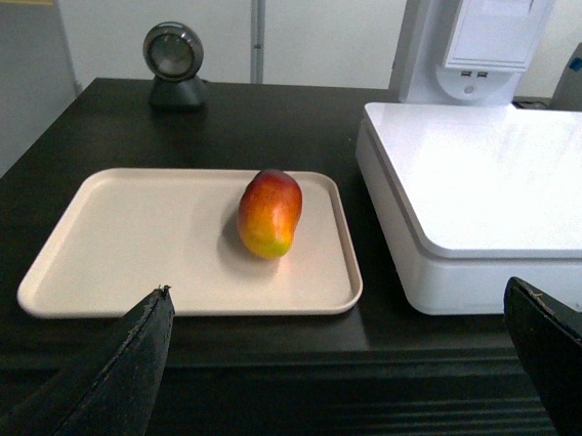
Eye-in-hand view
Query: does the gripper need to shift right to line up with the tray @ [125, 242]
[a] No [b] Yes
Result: [a] No
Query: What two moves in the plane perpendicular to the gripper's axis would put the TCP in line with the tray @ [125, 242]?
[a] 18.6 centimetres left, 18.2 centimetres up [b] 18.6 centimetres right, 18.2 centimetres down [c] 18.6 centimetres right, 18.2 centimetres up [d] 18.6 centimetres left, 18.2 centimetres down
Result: [d] 18.6 centimetres left, 18.2 centimetres down
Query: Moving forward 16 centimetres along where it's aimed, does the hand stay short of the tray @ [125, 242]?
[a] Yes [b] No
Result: [a] Yes
